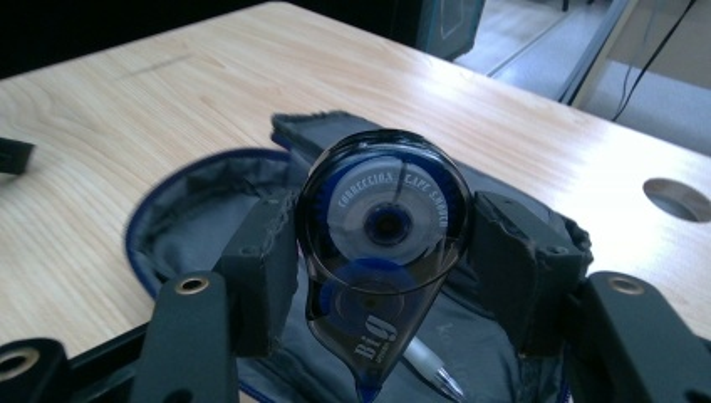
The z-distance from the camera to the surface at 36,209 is 24.5 centimetres.
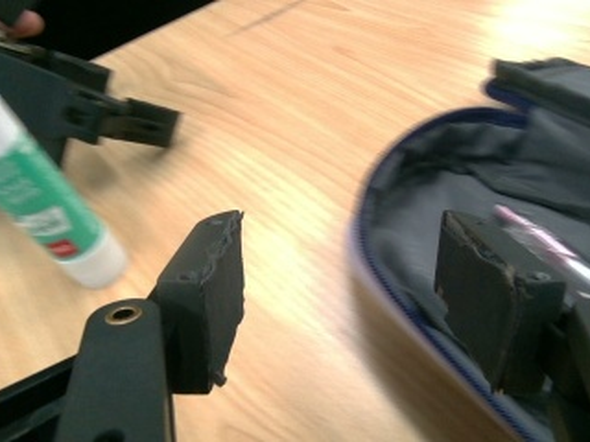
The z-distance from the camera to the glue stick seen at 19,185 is 14.6 centimetres.
